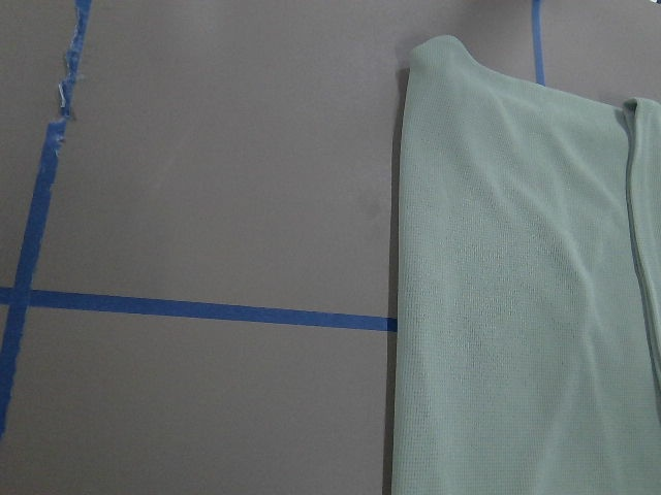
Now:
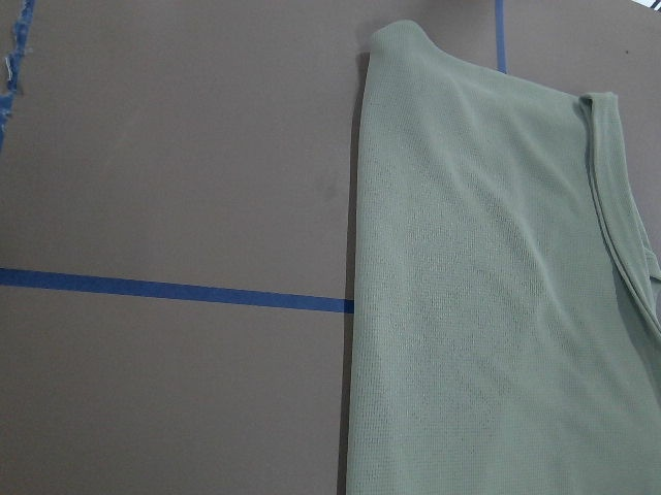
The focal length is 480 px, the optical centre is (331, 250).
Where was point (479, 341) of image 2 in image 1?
[524, 359]
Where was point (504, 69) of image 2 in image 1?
[543, 80]
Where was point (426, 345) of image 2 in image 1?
[470, 364]
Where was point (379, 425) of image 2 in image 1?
[425, 444]
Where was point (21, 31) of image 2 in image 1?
[73, 58]
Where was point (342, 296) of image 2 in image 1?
[385, 314]
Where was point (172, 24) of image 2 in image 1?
[218, 46]
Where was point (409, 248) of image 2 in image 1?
[452, 264]
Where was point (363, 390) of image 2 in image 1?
[408, 409]
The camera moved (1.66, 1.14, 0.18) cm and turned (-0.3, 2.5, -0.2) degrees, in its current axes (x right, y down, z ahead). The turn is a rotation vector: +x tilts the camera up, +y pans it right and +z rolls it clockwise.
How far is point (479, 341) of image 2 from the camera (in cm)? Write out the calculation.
Match in image 1: (524, 359)
Lens distortion: small
With the camera's turn undone = (524, 359) rotated by (0.3, -2.5, 0.2) degrees = (499, 355)
Shift in x = 499 − 479 = 20 px
Pixels from centre = 499 − 331 = 168 px
Depth = (focal length × move right − pixels from centre × move ahead) / shift = (480 × 1.66 − 168 × 0.18) / 20 = (796.8 − 30.24) / 20 = 766.56 / 20 = 38.3 cm
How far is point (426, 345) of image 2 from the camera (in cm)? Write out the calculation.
Match in image 1: (470, 364)
Lens distortion: small
With the camera's turn undone = (470, 364) rotated by (0.3, -2.5, 0.2) degrees = (447, 360)
Shift in x = 447 − 426 = 21 px
Pixels from centre = 447 − 331 = 116 px
Depth = (focal length × move right − pixels from centre × move ahead) / shift = (480 × 1.66 − 116 × 0.18) / 21 = (796.8 − 20.88) / 21 = 775.92 / 21 = 36.9 cm
